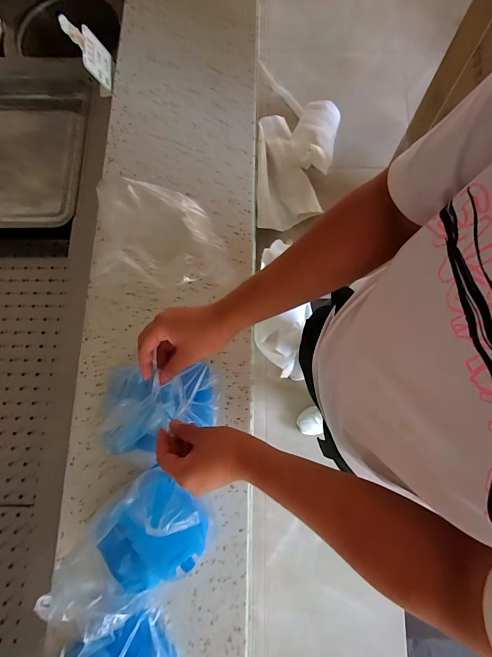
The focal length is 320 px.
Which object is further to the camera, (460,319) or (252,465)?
(252,465)

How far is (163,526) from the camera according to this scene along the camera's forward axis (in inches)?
15.31

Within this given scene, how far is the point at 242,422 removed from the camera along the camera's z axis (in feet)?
1.836

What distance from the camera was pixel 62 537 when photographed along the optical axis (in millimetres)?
540

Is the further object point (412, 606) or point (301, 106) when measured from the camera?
point (301, 106)

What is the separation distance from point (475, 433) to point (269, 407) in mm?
1234

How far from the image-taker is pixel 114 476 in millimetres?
556

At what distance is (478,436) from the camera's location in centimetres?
23.3

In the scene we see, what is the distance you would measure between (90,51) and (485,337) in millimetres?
952

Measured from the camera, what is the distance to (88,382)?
0.599 metres

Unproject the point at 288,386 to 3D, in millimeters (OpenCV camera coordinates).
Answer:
(204, 271, 1454)

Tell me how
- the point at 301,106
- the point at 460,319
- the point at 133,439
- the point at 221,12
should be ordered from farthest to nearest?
the point at 301,106, the point at 221,12, the point at 133,439, the point at 460,319

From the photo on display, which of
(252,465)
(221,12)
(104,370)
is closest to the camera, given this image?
(252,465)

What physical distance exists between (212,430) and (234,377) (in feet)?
0.561

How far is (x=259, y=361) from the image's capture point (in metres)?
1.438

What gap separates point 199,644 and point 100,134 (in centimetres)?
103.1

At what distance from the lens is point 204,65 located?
0.763m

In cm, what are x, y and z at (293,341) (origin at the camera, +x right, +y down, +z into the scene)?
(20.7, 5.8, 132.5)

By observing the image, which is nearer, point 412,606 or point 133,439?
point 412,606

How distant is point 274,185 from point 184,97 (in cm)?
103.8

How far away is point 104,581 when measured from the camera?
1.624ft

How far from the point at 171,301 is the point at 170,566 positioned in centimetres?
42.8

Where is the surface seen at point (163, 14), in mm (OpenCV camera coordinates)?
(-205, -791, 826)
